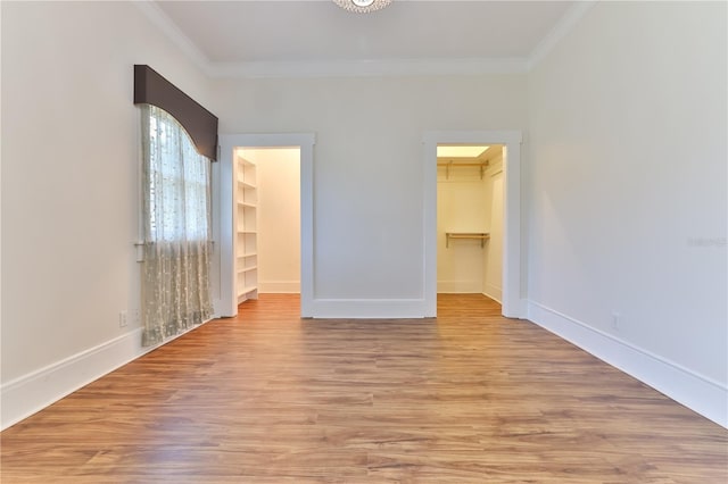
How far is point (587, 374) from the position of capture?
231 cm

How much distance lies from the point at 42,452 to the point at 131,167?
6.35ft

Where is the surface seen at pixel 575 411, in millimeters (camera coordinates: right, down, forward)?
(1133, 913, 1794)

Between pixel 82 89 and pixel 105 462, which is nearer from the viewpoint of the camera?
pixel 105 462

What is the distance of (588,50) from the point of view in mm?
2791

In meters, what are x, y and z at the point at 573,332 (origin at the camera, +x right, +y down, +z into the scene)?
(1.87, 0.81, 2.98)

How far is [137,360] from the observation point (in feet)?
8.44

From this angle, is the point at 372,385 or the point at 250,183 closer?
the point at 372,385

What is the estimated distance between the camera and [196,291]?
3471 mm

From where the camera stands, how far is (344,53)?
145 inches

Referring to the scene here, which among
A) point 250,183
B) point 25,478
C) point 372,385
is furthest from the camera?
point 250,183

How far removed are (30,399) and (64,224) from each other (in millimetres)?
983

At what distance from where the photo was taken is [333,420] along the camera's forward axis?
5.59ft

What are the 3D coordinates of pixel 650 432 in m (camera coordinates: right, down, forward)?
(1.39, 0.92, 1.62)

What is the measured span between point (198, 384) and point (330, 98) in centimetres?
323

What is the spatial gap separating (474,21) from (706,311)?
288 cm

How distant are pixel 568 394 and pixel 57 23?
377 centimetres

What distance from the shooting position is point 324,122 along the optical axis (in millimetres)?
3930

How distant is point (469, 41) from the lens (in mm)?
3453

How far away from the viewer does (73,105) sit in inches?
82.7

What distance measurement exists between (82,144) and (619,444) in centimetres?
343

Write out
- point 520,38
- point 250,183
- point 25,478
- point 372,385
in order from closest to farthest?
point 25,478 < point 372,385 < point 520,38 < point 250,183

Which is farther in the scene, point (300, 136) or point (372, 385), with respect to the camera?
point (300, 136)
